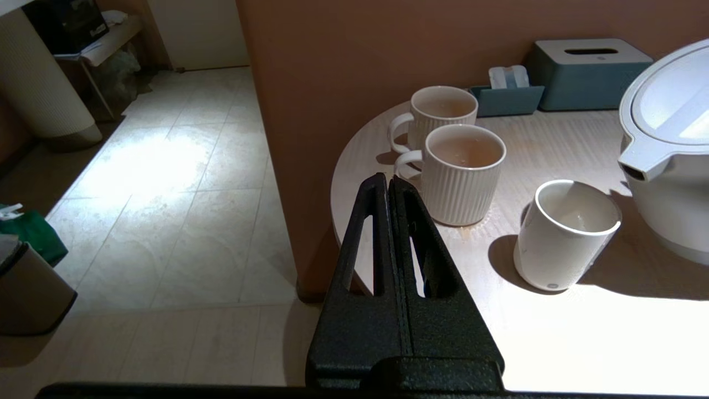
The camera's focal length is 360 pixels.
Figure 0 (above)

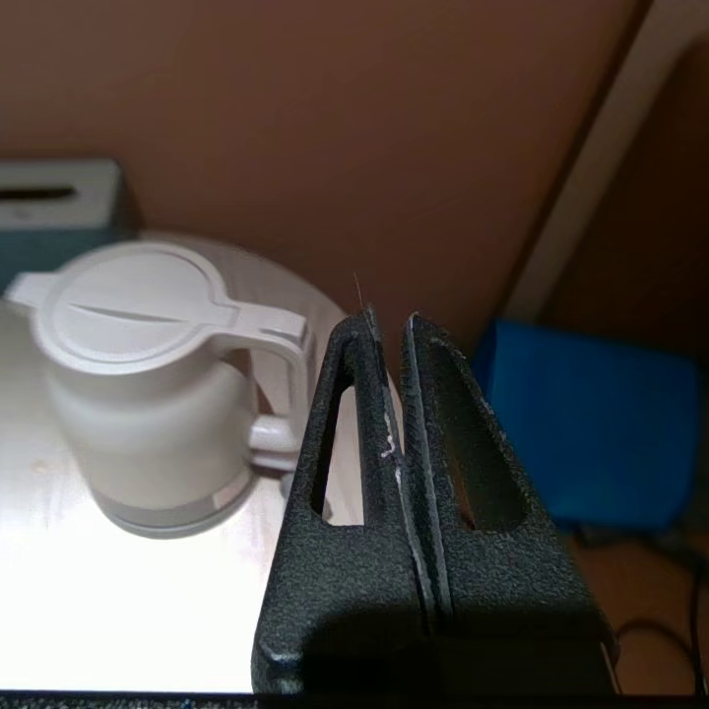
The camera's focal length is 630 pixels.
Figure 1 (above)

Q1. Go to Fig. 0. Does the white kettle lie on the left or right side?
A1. right

